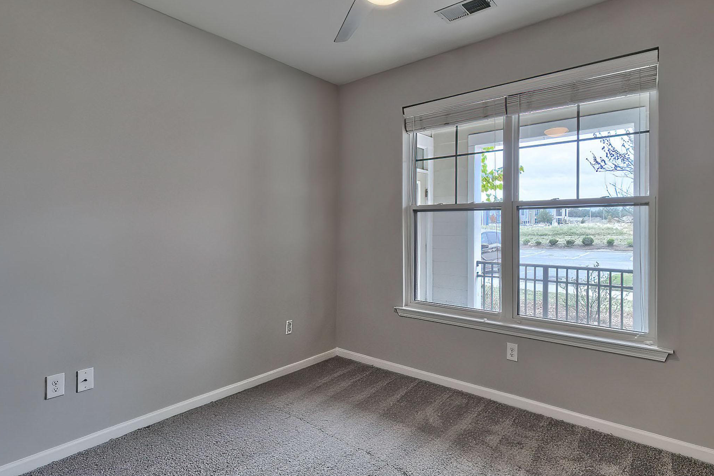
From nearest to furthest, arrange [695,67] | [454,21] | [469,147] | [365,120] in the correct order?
[695,67], [454,21], [469,147], [365,120]

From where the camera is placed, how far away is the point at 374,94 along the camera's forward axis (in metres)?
3.51

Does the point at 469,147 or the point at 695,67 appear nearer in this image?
the point at 695,67

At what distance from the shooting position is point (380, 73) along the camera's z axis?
3.45 m

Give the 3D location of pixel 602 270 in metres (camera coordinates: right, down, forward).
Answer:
(1.53, 0.20, 2.48)

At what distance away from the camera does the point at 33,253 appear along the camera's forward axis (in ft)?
6.67

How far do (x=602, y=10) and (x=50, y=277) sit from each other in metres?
3.45

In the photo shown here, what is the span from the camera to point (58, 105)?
6.88 feet

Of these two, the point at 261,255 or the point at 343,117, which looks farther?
the point at 343,117

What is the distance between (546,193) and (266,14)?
85.0 inches

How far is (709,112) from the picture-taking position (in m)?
2.05

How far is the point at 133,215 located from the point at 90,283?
0.44 metres

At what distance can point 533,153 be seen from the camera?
2.72 meters

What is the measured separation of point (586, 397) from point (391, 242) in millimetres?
1747

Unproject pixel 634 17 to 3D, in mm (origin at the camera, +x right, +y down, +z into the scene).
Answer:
(1595, -1268, 2239)

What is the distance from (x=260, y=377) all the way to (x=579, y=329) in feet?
7.57

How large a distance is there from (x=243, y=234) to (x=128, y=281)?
0.84 m

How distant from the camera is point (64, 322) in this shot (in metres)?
2.14

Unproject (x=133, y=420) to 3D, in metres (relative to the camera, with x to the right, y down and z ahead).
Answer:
(-1.33, 1.09, 2.42)

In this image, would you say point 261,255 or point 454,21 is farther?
point 261,255

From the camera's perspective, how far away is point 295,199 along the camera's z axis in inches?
133

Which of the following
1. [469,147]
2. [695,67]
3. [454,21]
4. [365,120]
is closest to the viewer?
[695,67]

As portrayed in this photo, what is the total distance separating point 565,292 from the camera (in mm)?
2623
